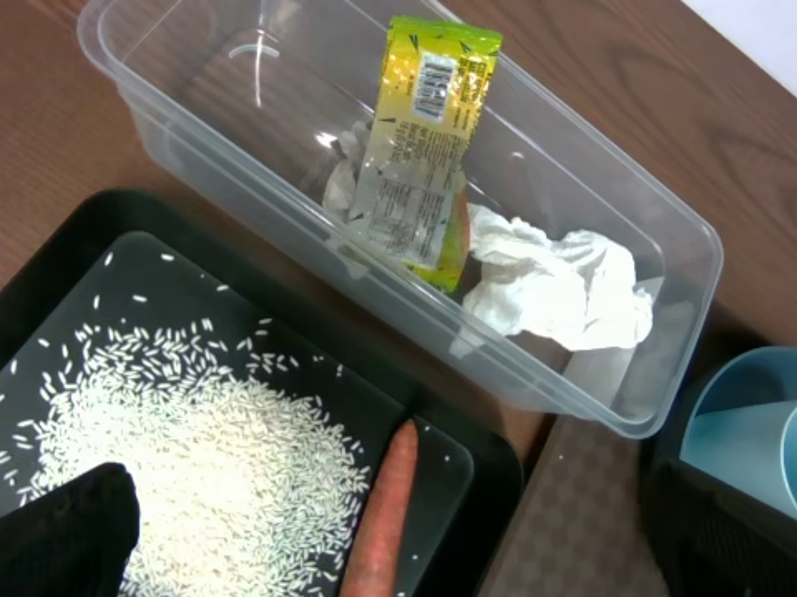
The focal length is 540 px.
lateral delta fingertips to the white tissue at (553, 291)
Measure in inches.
About 3.7 inches to the right, I think.

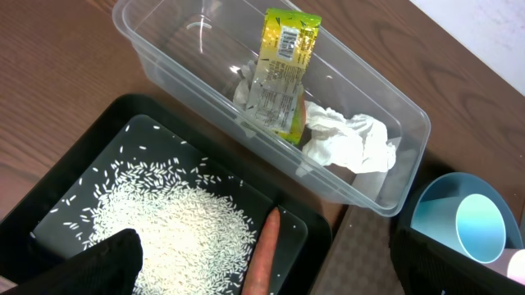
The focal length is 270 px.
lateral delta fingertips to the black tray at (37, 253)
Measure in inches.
About 8.3 inches to the left, I think.

